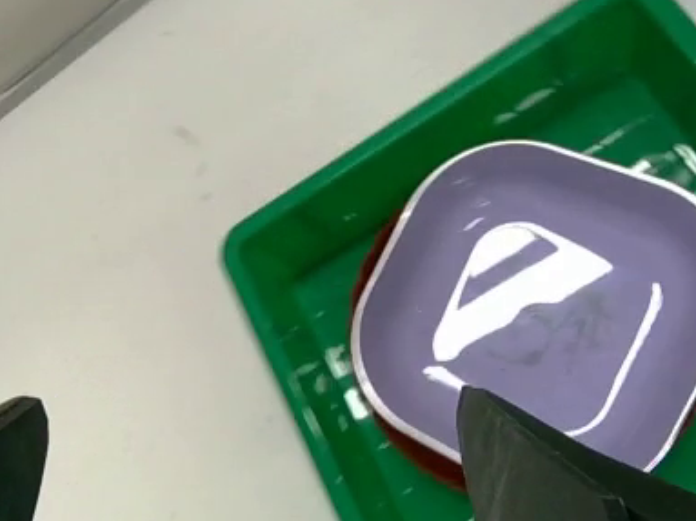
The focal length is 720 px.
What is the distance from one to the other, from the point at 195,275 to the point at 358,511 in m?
0.20

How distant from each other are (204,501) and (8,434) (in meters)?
0.32

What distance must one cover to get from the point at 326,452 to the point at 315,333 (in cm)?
9.2

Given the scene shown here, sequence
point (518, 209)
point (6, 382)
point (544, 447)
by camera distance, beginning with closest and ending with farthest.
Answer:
point (544, 447), point (518, 209), point (6, 382)

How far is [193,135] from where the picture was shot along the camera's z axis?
0.49 metres

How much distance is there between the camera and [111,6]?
1.797 feet

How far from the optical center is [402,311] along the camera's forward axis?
35.2cm

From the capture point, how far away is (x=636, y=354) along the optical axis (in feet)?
1.07

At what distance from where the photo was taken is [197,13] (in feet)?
1.69

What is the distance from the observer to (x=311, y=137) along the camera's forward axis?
458mm

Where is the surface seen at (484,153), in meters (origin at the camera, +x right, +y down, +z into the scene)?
(0.063, -0.050, 0.350)

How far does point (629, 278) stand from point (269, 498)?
0.733ft

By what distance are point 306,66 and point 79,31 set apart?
0.672 ft

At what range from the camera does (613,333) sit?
13.06 inches

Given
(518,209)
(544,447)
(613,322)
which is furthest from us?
(518,209)

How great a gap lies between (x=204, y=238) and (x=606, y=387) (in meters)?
0.26

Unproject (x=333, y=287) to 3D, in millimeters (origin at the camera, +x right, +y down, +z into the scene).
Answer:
(-9, 16, 421)

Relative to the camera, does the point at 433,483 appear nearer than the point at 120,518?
Yes

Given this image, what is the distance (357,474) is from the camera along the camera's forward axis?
350 millimetres

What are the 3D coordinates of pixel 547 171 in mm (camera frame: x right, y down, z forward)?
(92, -41, 347)

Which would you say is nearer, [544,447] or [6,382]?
[544,447]

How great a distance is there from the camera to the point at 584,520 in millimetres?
91

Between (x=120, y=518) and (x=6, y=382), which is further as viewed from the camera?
(x=6, y=382)
